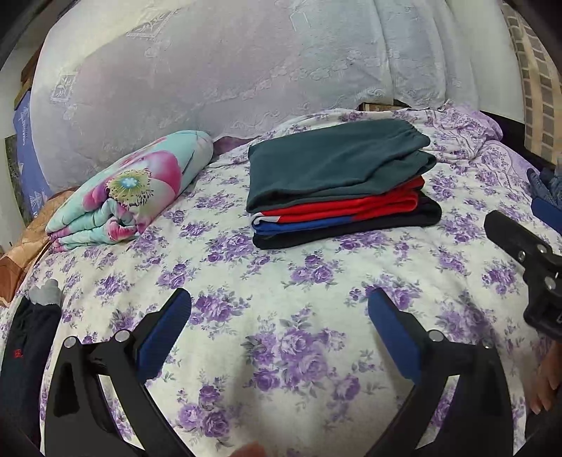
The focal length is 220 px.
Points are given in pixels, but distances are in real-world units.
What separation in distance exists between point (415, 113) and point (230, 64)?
1.880ft

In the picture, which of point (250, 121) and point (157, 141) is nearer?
point (157, 141)

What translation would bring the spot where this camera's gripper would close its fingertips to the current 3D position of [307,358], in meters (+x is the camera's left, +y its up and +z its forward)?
(-0.021, -0.059, 0.008)

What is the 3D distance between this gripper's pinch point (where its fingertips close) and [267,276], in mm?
90

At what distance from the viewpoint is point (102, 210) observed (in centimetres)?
29.6

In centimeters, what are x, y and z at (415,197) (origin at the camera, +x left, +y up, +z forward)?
(-17.5, 4.2, 23.6)

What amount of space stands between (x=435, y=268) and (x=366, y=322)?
10.0 cm

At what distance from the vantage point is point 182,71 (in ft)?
1.585

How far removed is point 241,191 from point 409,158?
0.305 meters

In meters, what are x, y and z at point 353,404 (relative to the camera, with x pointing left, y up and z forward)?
(-0.049, -0.113, 0.100)

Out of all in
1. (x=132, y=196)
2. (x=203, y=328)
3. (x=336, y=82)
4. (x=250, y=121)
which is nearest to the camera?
(x=203, y=328)

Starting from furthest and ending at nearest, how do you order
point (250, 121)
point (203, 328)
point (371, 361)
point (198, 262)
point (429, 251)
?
point (250, 121) > point (198, 262) > point (429, 251) > point (203, 328) > point (371, 361)

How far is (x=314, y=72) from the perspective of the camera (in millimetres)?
484

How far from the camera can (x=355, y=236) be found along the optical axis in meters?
0.244

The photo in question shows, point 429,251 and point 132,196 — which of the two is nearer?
point 429,251

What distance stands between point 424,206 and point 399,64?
0.539 m

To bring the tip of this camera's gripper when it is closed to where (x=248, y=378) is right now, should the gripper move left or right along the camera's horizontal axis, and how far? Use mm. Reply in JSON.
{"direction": "left", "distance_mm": 22}

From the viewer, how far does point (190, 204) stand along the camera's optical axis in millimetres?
403

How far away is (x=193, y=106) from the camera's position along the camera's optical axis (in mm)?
559

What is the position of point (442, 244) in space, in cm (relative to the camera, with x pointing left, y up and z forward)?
(-19.4, -1.6, 20.4)

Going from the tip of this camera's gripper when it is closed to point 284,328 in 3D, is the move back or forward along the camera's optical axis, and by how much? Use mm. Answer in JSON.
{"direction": "forward", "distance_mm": 34}

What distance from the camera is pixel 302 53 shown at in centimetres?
45.7

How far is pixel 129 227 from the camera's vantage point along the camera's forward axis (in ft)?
1.008

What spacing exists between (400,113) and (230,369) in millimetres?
686

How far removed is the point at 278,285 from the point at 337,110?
20.59 inches

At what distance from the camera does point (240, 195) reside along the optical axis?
40.3 cm

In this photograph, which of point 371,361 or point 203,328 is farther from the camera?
point 203,328
